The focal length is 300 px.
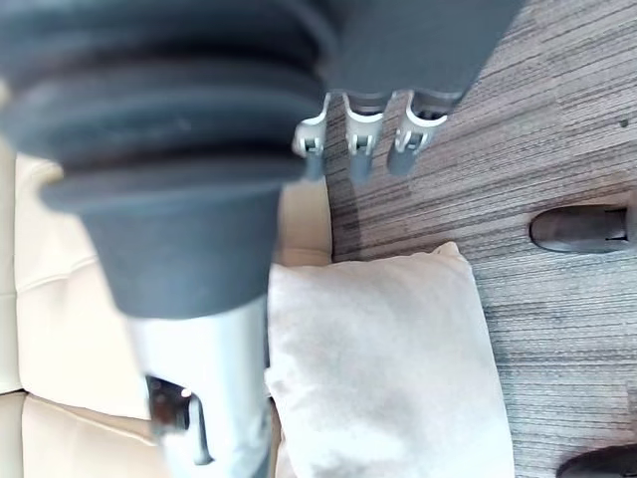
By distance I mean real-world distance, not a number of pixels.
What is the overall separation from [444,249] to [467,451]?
278mm

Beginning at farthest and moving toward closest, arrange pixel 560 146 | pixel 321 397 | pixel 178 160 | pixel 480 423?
1. pixel 560 146
2. pixel 480 423
3. pixel 321 397
4. pixel 178 160

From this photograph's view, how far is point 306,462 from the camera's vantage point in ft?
0.769

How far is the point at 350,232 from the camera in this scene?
58.4 centimetres

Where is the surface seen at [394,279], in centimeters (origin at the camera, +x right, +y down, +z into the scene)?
(9.0, 3.1, 32.1)

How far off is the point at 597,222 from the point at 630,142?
0.361ft

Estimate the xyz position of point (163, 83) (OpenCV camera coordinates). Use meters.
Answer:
(-0.023, -0.026, 0.047)

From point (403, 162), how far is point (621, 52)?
0.488m

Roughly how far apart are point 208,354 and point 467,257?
1.607 feet

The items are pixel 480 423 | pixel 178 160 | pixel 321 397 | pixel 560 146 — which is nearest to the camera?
pixel 178 160

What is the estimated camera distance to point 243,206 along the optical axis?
0.060 meters

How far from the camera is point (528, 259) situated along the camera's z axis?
435 millimetres

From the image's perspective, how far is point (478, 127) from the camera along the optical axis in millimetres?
477

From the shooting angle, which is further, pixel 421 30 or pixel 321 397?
pixel 321 397

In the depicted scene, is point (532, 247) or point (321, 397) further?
point (532, 247)

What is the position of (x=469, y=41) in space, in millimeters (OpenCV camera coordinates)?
(36, -48, 68)

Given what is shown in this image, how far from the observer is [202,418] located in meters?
0.068

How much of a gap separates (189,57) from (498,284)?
1.678ft

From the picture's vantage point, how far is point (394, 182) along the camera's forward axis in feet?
1.791

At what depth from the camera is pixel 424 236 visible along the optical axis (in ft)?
1.677

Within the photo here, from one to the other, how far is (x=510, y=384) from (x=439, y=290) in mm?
209

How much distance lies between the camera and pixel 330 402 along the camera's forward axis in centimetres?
24.3

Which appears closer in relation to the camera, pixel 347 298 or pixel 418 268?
pixel 347 298
